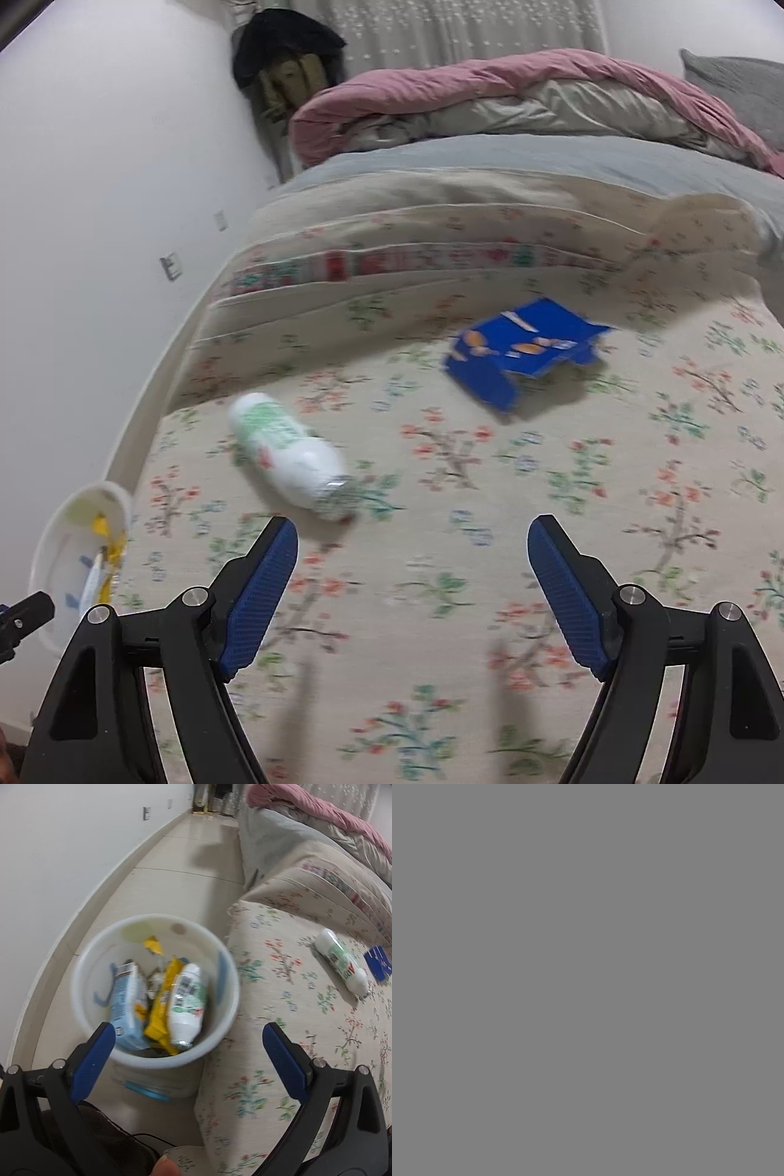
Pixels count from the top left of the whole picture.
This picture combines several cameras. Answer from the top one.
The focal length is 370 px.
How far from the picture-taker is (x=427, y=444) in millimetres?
218

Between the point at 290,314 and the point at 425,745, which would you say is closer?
the point at 425,745

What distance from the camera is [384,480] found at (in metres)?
0.207

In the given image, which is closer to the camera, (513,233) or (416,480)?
(416,480)

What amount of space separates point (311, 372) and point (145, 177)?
1185 mm

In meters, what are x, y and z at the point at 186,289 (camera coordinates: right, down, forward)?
(-0.709, -0.366, 1.114)

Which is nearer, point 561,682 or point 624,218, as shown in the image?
point 561,682

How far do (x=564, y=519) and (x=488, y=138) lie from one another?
2.746 feet

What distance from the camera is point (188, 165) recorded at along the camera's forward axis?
1139 mm

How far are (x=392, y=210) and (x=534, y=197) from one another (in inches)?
4.40

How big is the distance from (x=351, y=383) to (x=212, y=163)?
5.600ft

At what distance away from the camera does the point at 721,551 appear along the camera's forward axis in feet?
0.399

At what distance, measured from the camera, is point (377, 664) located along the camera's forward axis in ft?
0.439

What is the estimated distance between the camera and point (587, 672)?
108 millimetres

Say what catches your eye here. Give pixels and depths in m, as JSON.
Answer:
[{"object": "torn blue box", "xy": [523, 353], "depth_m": 0.227}]

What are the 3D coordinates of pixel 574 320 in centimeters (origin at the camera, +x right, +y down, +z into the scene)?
(13.3, -5.5, 24.8)

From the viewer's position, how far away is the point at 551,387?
0.228 meters

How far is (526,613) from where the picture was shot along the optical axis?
0.136 m
